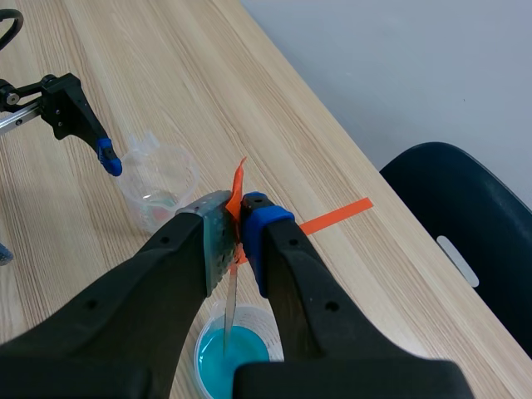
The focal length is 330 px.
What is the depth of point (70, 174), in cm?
44.5
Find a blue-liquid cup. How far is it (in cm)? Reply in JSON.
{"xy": [258, 320], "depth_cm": 40.3}
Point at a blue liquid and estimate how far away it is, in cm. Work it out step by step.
Position in the image: (246, 348)
Edges: (203, 381), (252, 332)
Apparent span = sqrt((252 - 203)^2 + (381 - 332)^2) = 69 px
True span: about 7.1 cm
Depth = focal length * true span / apparent span = 330 * 7.1 / 69 = 34.0 cm
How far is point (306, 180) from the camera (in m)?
0.556
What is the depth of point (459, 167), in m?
0.588
